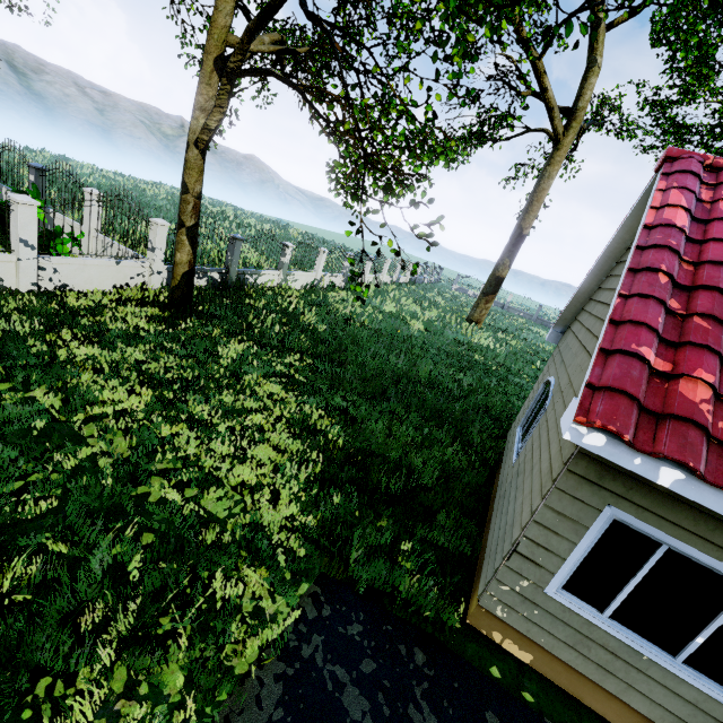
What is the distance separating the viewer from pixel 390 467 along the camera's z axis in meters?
7.03

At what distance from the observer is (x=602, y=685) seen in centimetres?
423

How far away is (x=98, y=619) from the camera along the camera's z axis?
3.40 meters

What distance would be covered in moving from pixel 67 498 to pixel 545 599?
6.13 meters

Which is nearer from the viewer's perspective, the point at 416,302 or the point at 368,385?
the point at 368,385

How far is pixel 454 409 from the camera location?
994 centimetres

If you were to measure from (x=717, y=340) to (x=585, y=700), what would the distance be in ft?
14.7

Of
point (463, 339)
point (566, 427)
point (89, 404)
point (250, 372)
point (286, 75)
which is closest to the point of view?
point (566, 427)

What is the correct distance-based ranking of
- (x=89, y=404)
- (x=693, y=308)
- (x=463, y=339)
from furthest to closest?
(x=463, y=339) > (x=89, y=404) > (x=693, y=308)

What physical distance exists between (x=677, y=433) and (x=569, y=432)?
825 mm

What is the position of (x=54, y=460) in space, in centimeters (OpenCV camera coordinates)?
(-414, 133, 488)

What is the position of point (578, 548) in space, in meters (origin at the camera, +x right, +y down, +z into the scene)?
(2.43, 2.09, 4.04)

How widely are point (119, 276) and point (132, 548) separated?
918 centimetres

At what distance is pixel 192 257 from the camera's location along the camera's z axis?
998cm

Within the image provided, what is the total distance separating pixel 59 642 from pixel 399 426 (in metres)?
6.64

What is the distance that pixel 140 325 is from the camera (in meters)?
9.12

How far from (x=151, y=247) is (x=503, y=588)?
1243cm

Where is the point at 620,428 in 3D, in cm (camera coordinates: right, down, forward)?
(228, 59, 318)

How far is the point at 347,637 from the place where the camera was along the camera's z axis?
4.15 meters

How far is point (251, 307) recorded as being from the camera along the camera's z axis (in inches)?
522

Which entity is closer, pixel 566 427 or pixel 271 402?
pixel 566 427

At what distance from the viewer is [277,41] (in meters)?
10.2
